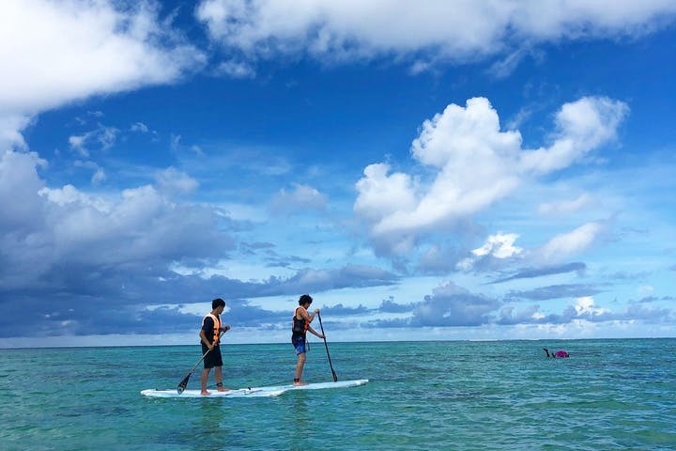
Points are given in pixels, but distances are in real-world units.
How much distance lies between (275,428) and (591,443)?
7368 mm

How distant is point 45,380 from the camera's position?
34.3 metres

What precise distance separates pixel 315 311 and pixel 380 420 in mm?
6183

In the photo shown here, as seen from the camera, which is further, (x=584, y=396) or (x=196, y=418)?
(x=584, y=396)

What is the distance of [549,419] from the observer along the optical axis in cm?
1512

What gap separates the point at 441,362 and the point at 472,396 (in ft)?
96.3

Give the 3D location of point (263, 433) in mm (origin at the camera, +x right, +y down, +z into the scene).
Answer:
(-1798, 5011, 13422)

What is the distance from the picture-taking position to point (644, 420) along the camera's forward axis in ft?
49.9

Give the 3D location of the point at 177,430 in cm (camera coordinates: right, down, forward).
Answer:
(-403, 517, 1404)

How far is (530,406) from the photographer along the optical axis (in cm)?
1758

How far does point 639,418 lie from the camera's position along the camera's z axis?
50.9ft

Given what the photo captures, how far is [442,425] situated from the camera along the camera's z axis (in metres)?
14.4

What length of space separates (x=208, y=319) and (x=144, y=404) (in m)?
3.86

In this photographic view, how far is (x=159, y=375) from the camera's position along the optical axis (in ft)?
123

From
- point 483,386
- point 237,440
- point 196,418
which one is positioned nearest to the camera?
point 237,440

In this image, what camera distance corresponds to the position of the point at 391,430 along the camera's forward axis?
1361cm

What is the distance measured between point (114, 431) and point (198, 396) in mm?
5075

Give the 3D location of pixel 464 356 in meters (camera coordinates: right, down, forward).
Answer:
(14.86, 15.42, 65.56)

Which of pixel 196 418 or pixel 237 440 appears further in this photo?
pixel 196 418

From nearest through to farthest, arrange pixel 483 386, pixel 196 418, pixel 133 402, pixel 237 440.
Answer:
pixel 237 440
pixel 196 418
pixel 133 402
pixel 483 386

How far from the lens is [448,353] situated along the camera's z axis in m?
78.7

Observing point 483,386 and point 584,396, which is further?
point 483,386

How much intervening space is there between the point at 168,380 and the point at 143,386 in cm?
571
